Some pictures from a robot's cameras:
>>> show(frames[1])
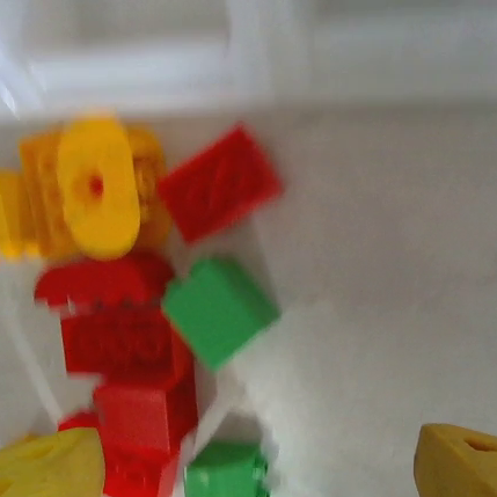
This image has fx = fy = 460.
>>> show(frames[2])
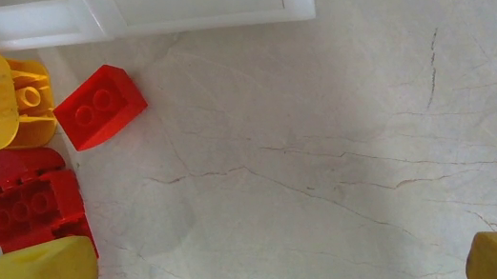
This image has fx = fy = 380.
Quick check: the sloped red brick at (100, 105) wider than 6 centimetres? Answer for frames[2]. No
